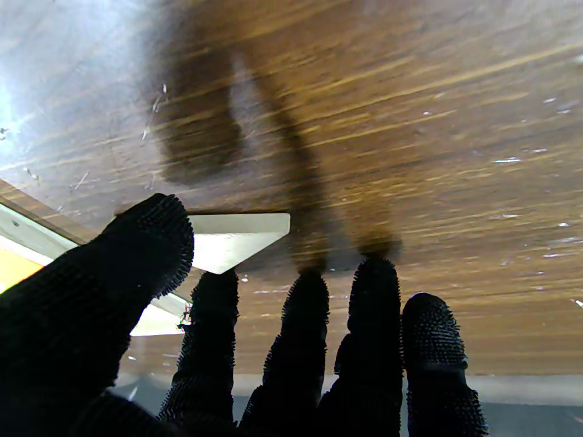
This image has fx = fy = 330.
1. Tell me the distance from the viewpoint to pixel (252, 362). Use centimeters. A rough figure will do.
39
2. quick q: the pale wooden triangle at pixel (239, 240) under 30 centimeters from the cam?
yes
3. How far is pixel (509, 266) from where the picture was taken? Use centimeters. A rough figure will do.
15
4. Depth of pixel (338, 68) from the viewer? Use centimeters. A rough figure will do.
7
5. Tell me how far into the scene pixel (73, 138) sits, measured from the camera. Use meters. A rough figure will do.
0.09
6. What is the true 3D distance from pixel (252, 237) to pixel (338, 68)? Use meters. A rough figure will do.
0.06
